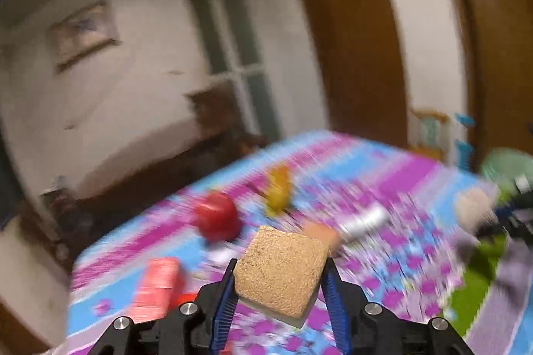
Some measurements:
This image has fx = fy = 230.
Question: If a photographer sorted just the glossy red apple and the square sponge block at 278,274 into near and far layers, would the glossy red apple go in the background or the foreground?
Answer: The background.

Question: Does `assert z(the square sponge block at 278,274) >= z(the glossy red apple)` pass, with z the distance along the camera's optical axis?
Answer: No.

